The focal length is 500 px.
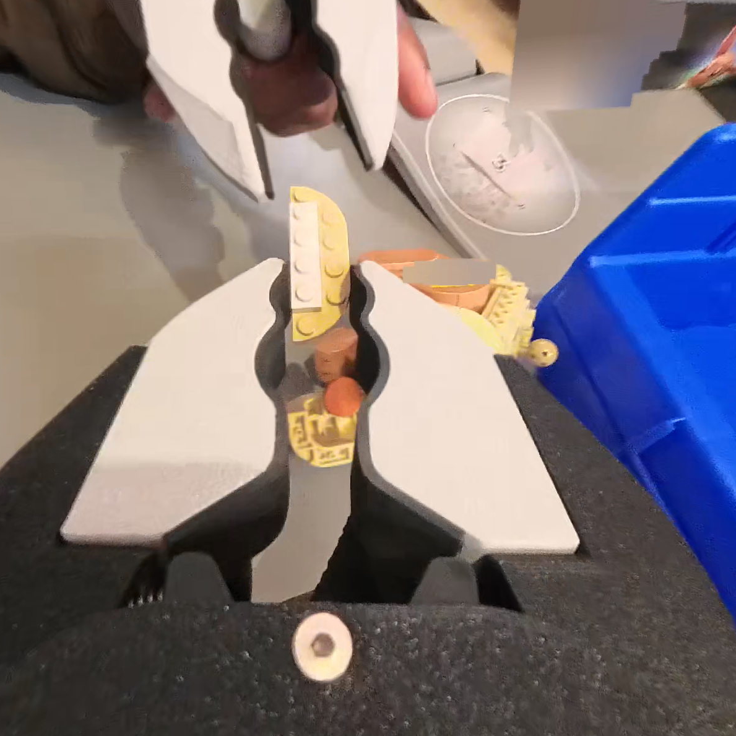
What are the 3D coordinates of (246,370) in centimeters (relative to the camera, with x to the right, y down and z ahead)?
(-2.3, 0.0, 8.9)

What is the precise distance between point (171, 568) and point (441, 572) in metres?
0.03

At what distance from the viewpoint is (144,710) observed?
0.159ft

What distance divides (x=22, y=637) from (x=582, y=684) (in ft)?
0.19

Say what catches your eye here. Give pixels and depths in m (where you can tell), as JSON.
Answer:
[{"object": "yellow half-round studded plate", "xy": [333, 252], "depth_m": 0.136}, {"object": "clear round disc", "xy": [501, 169]}, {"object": "grey table", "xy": [18, 252], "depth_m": 0.220}]

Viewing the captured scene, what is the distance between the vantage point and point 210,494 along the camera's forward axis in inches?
2.73

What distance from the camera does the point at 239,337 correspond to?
0.315 feet

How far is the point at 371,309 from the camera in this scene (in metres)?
0.11

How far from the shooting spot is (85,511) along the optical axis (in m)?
0.07

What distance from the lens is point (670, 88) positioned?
0.42 metres

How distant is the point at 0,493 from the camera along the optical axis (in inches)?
2.61

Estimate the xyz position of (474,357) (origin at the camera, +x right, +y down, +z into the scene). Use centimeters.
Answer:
(1.9, -0.3, 9.7)

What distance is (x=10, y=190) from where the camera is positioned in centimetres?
23.5
